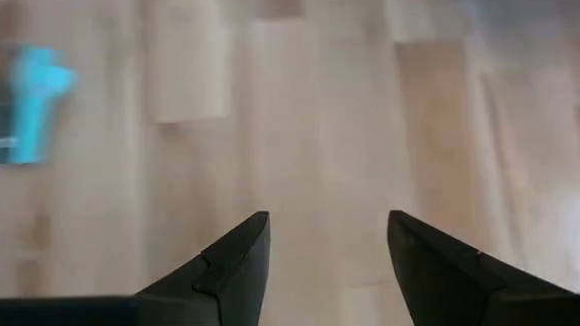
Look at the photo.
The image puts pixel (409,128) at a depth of 162mm.
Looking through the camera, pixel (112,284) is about 152mm away.
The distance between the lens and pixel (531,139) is 161mm.
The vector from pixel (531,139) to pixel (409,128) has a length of 64mm.
